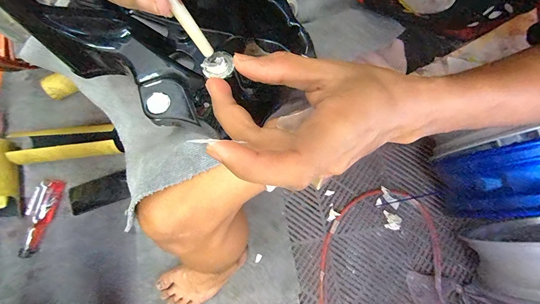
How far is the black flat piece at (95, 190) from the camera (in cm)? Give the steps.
Endpoints: (69, 202), (127, 182)
Actual span: about 16.6 cm
Span in the image = sqrt((127 - 69)^2 + (202 - 182)^2) = 61 px
Focal length: about 270 px
Distance from the camera = focal length * actual span / span in the image = 270 * 16.6 / 61 = 73.5 cm
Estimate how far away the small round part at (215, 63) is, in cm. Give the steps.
Endpoints: (200, 65), (234, 65)
Actual span: about 2.2 cm
Span in the image = 234 - 200 = 34 px
Distance from the camera = focal length * actual span / span in the image = 270 * 2.2 / 34 = 17.5 cm
